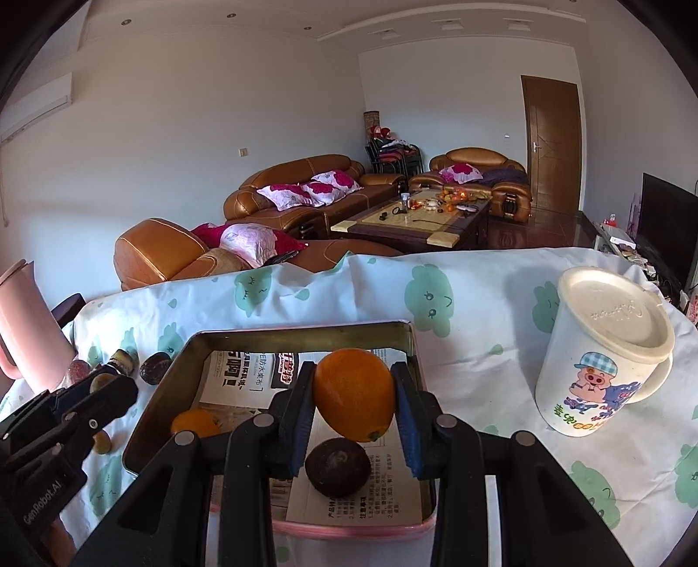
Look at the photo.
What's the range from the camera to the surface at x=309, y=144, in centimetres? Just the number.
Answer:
306.0
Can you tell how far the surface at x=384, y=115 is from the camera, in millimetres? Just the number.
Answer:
3696
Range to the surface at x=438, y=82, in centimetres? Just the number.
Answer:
293.3
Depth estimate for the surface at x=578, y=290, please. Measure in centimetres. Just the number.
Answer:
12.7
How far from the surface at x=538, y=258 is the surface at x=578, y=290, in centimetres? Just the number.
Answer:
12.1
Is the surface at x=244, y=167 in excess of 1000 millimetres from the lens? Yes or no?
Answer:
yes
